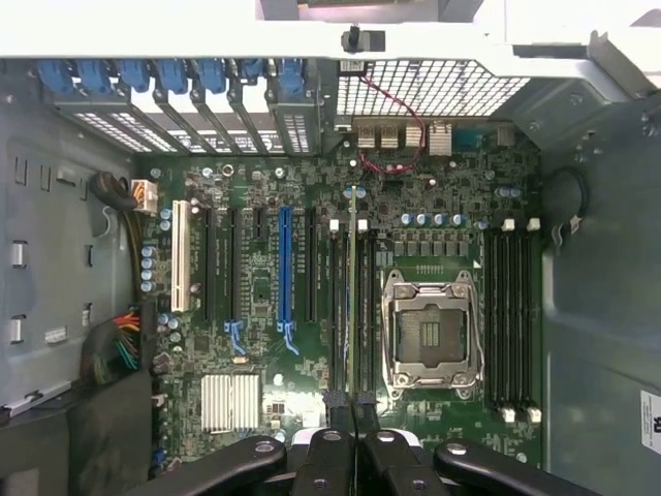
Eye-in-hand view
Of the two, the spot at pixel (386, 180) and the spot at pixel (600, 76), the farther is the spot at pixel (386, 180).
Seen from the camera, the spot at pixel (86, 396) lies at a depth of 23 centimetres.
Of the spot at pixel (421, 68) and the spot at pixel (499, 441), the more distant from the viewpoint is the spot at pixel (499, 441).
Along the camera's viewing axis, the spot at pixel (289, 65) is 20 centimetres out.
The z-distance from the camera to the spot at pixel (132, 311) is 30 centimetres.
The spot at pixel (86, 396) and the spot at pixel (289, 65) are 21 centimetres apart.
